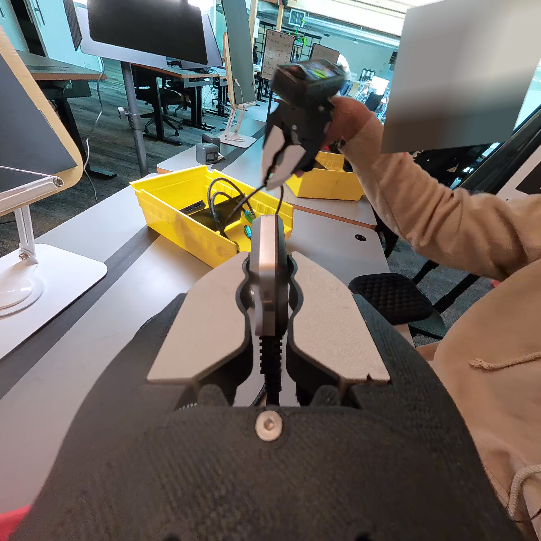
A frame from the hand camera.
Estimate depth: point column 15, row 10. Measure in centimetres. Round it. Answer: Estimated at 326cm.
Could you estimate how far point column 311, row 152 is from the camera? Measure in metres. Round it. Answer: That's 0.34m.
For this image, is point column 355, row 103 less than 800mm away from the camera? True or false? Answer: True
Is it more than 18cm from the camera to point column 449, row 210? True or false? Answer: True
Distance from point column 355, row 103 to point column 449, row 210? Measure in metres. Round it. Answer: Close to 0.24m.
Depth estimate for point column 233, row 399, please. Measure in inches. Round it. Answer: Estimated at 12in.
